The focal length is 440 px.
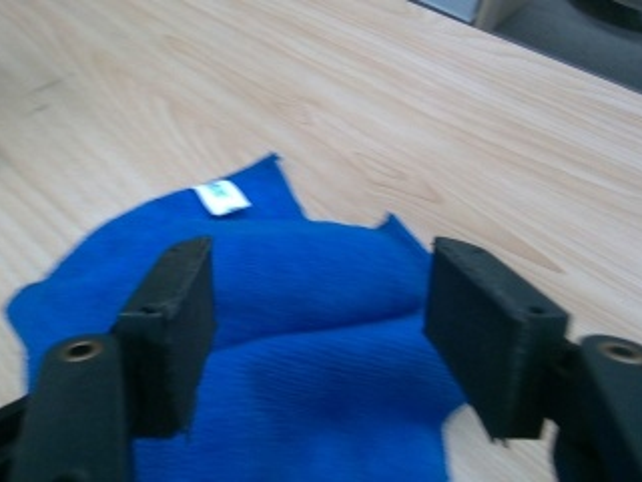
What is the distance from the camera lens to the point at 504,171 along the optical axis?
27.9 cm

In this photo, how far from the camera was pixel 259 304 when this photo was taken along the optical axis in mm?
181

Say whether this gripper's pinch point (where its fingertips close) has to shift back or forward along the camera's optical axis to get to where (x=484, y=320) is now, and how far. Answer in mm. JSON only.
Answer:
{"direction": "back", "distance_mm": 31}

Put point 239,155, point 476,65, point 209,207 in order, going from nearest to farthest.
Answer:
point 209,207
point 239,155
point 476,65

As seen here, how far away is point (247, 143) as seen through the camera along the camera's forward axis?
0.908ft

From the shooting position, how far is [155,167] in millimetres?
259

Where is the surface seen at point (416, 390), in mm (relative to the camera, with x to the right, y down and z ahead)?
(37, 59, 177)

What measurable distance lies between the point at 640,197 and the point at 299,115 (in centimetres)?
21.3

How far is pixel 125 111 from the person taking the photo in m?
0.286

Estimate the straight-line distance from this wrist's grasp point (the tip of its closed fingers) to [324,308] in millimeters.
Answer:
74

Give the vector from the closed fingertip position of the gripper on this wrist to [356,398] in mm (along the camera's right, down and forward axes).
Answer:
(14, 56, 62)

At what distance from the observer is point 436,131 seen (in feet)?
0.970

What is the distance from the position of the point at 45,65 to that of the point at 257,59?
161mm

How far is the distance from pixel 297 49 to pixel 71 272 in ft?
0.792

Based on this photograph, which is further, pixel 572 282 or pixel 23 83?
pixel 23 83

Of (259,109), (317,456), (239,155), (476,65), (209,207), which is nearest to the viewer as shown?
(317,456)

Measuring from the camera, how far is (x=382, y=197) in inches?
10.16

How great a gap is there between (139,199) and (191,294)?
186 mm

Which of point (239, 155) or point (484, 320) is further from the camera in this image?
point (239, 155)

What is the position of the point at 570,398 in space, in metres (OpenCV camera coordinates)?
(0.038, 0.024, 0.070)

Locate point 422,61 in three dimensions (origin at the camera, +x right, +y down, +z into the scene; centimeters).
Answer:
(7.7, -13.8, 34.2)

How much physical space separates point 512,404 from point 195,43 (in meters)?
0.347

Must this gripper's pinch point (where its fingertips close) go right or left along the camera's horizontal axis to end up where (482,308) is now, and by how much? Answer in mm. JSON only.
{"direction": "right", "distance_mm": 30}

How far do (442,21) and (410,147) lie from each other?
0.165 meters

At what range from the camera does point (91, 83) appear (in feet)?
0.990

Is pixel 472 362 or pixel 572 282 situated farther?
pixel 572 282

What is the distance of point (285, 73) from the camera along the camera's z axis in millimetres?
322
